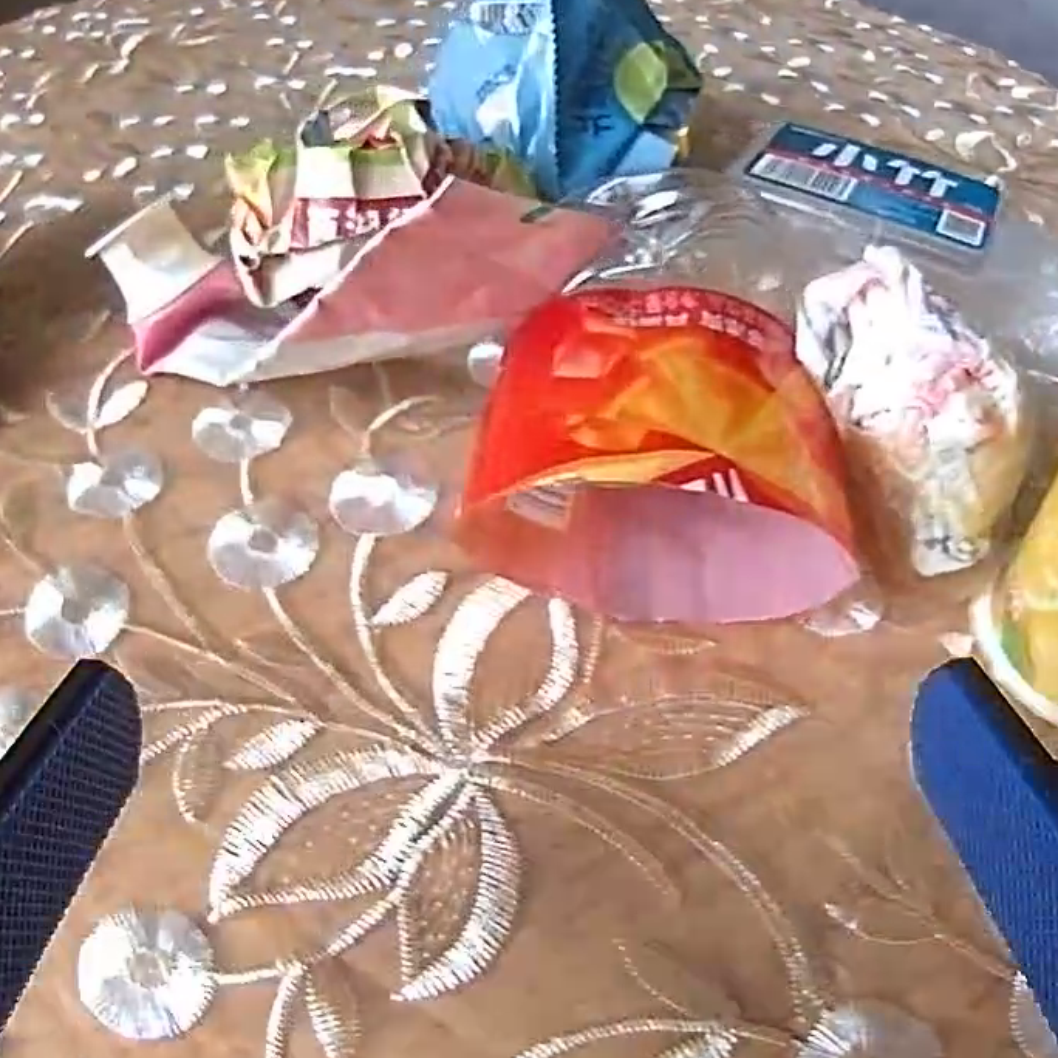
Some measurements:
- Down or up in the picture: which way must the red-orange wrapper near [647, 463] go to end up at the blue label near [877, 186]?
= up
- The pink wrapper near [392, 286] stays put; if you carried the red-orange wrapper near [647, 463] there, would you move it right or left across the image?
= left
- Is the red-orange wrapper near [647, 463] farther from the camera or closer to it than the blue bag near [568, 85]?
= closer
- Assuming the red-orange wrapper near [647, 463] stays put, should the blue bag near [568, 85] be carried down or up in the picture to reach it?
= down
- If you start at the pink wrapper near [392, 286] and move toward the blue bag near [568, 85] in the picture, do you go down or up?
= up
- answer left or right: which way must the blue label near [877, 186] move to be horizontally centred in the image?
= left
